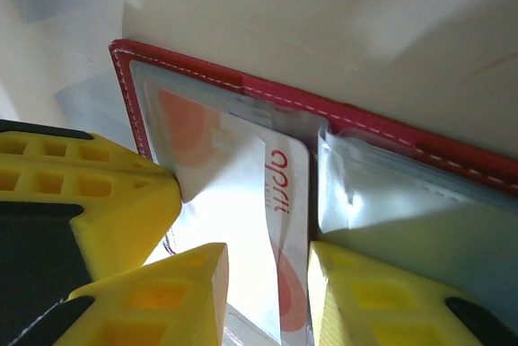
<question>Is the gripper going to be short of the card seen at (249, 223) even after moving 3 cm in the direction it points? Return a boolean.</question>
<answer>False</answer>
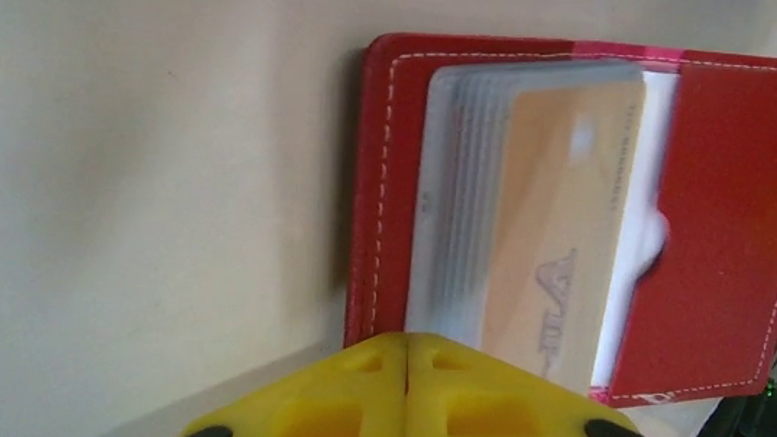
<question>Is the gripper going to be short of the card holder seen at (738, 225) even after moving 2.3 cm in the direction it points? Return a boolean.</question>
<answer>True</answer>
